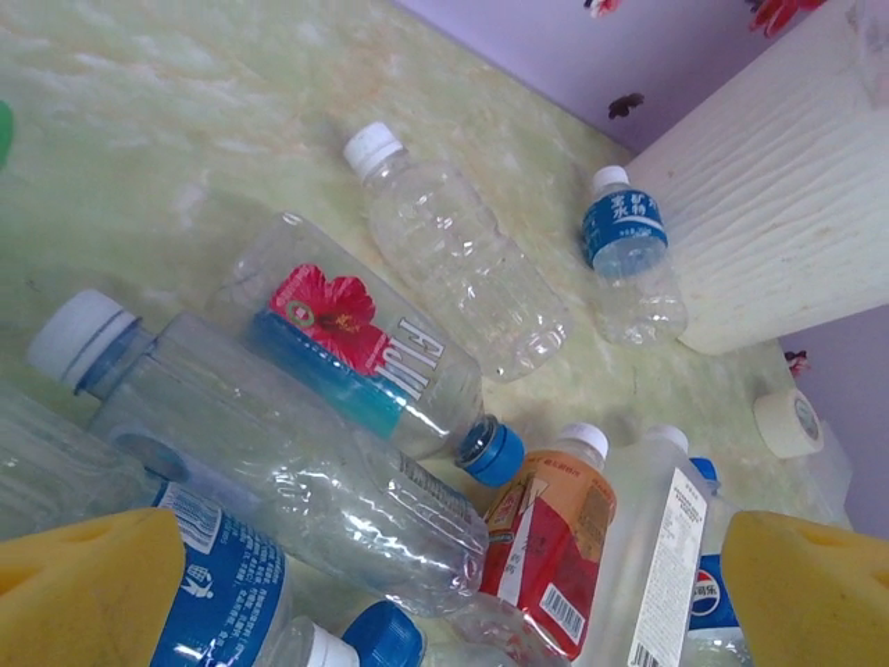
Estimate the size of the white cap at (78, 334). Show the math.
Physical size ≈ 3.1 cm
Edge pixels: (44, 373), (110, 299)
Size in the image = √((110 - 44)² + (373 - 299)²) = 99 px
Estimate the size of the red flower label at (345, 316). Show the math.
Physical size ≈ 5.1 cm
Edge pixels: (289, 275), (387, 346)
Size in the image = √((387 - 289)² + (346 - 275)²) = 121 px
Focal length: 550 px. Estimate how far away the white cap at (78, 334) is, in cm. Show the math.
Depth = focal length · physical size / size in the image = 550 · 3.1 / 99 = 17.2 cm
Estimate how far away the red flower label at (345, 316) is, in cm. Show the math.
Depth = focal length · physical size / size in the image = 550 · 5.1 / 121 = 23.2 cm
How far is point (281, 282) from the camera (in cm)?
22.5
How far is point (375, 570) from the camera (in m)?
0.206
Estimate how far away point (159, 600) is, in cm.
8.7
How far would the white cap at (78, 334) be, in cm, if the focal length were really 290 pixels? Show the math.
Depth = focal length · physical size / size in the image = 290 · 3.1 / 99 = 9.1 cm
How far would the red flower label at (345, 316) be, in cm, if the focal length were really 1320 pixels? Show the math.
Depth = focal length · physical size / size in the image = 1320 · 5.1 / 121 = 55.6 cm
